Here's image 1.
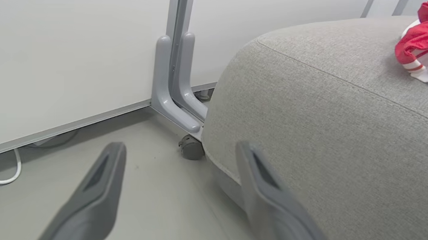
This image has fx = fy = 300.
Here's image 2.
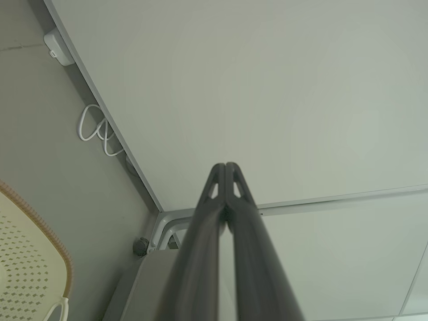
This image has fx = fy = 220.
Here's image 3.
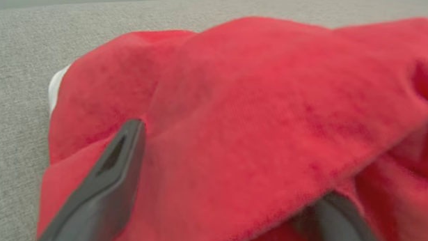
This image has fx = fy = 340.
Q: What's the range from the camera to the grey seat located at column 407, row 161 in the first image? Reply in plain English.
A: The grey seat located at column 407, row 161 in the first image sits about 32.0 cm away.
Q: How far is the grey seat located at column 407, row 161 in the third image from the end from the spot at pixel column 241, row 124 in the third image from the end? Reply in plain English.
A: I'd say 21.8 cm.
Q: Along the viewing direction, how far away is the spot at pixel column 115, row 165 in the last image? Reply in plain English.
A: Somewhere near 8.7 cm.
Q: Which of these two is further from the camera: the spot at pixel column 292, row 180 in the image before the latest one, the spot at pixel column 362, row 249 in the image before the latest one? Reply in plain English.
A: The spot at pixel column 362, row 249 in the image before the latest one, by depth.
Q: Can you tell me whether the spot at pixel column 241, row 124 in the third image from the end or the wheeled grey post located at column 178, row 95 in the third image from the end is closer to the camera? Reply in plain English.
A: The spot at pixel column 241, row 124 in the third image from the end, it seems.
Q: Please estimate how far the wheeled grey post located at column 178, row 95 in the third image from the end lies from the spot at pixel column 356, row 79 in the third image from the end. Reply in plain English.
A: They're about 50.8 cm apart.
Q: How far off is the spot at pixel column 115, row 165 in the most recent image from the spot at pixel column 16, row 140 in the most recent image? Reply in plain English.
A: approx 12.0 cm
